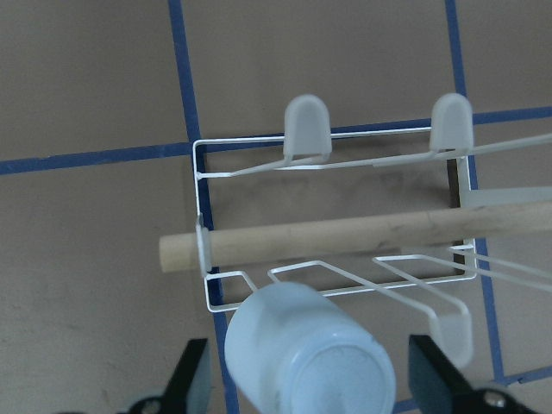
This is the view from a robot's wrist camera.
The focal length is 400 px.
Question: Report the depth value at the surface at (282,306). Use cm.
Answer: 20.4 cm

Question: Tell me: the surface at (228,256) or the surface at (473,316), which is nearer the camera?
Answer: the surface at (228,256)

Question: what is distance of the surface at (113,101) to the camera
Use cm.
Answer: 30.6 cm

Question: Find the distance between the surface at (206,82) and the camera. Use cm.
Answer: 31.8 cm

Question: Seen from the camera, which is farther off, the surface at (9,176) or the surface at (424,112)?
Answer: the surface at (424,112)

Question: What is the direct line distance between the surface at (228,256) and the surface at (282,306) (cm)?
Answer: 6.9 cm

